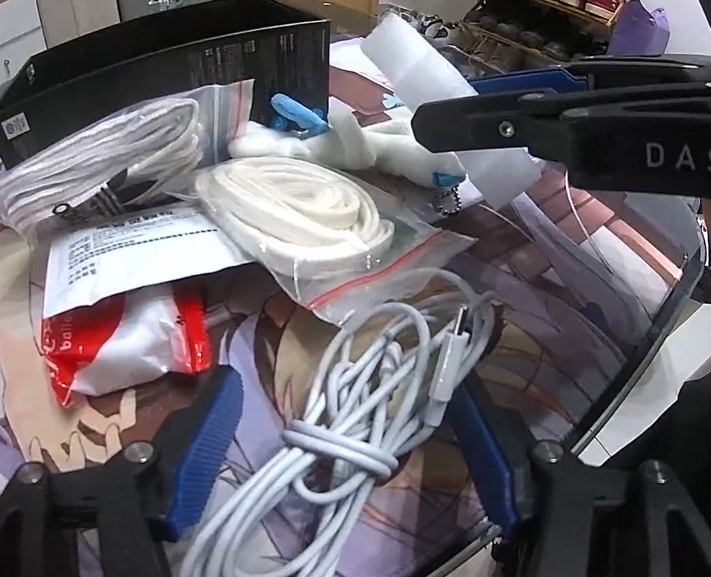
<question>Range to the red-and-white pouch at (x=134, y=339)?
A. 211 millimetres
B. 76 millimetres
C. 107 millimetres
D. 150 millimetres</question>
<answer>C</answer>
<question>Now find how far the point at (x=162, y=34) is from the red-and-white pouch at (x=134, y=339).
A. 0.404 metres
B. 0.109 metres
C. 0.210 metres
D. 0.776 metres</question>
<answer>C</answer>
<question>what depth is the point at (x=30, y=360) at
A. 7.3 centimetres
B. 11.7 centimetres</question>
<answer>B</answer>
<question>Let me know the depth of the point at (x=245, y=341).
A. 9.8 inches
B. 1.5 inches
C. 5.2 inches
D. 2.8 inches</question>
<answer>C</answer>
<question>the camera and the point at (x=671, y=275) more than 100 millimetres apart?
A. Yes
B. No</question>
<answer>A</answer>
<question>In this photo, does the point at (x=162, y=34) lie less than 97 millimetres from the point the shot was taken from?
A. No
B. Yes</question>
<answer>A</answer>
